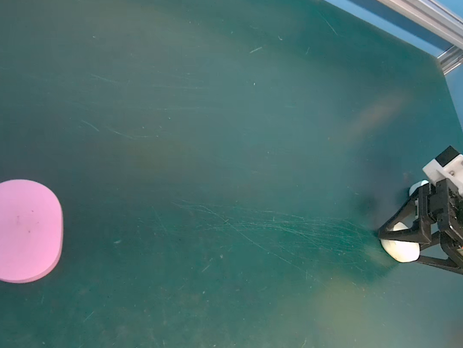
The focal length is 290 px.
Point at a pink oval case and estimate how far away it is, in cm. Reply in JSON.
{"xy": [18, 231], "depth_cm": 17.2}
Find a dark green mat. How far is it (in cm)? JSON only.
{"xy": [179, 114], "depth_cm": 27.6}
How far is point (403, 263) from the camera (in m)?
0.411
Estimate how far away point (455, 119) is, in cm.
64.2
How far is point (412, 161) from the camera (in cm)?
49.3
